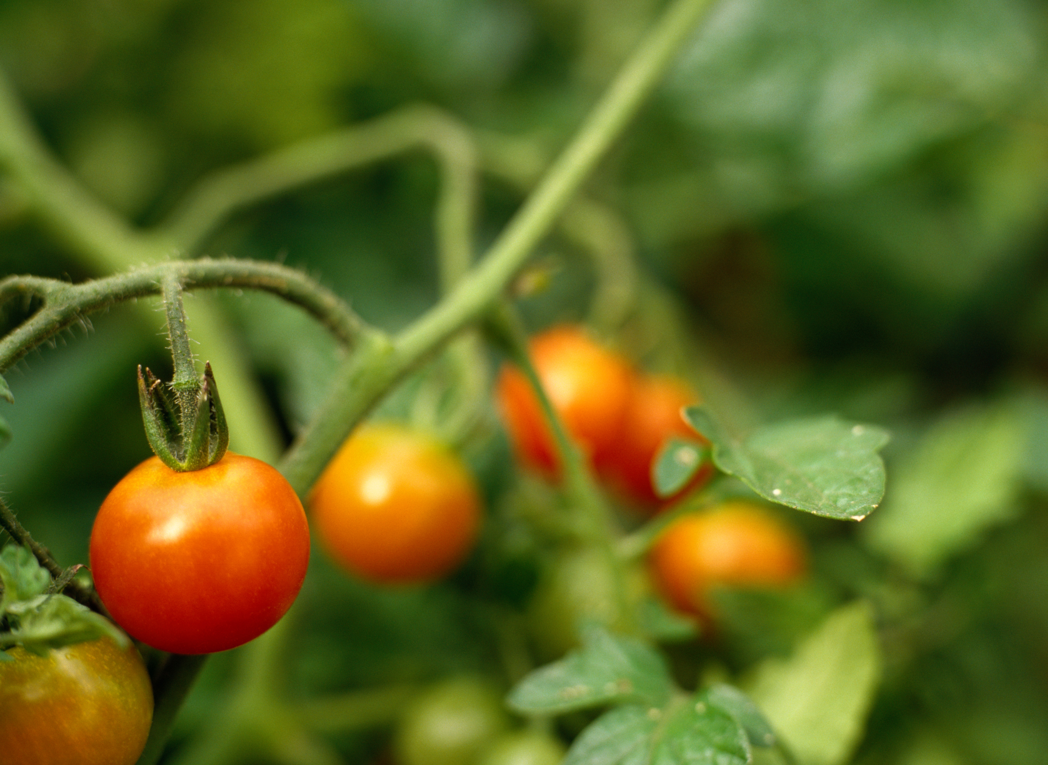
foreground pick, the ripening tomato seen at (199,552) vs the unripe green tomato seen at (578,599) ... The ripening tomato
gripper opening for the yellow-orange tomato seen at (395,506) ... 0.027 meters
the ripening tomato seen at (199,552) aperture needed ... 0.026 meters
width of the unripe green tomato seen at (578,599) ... 0.021 meters
